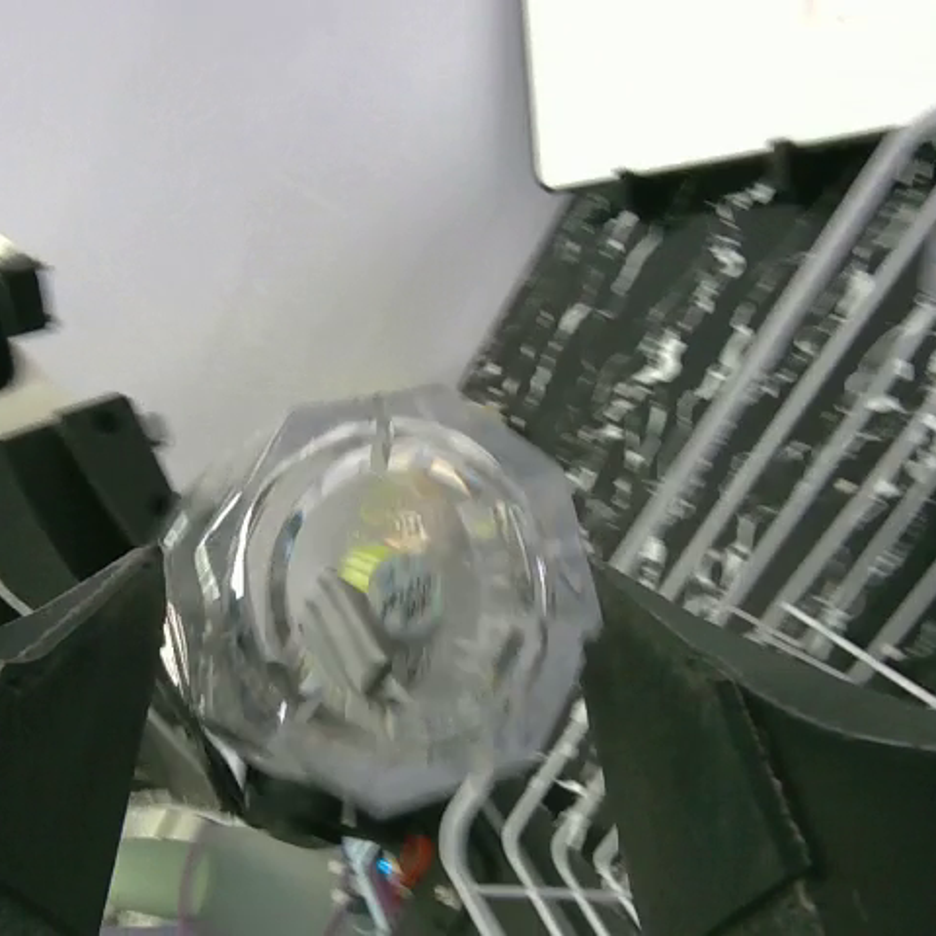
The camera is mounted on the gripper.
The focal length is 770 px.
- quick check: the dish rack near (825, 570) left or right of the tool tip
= right
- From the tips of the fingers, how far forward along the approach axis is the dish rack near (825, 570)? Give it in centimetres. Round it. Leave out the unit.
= 13
